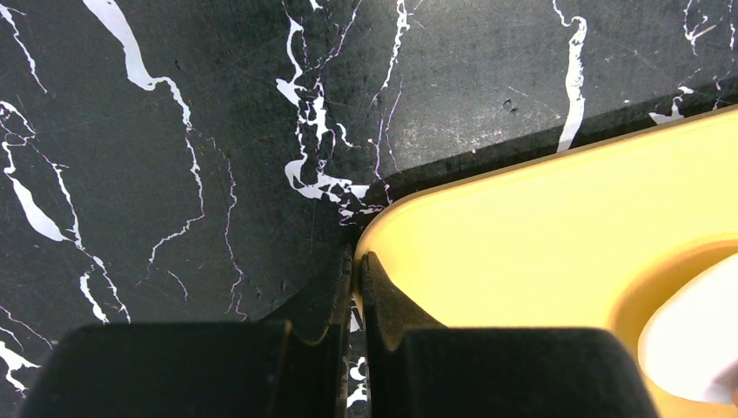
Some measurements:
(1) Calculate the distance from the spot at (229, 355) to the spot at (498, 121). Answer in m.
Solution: 0.125 m
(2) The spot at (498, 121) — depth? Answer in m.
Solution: 0.133 m
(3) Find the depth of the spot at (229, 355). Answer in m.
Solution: 0.032 m
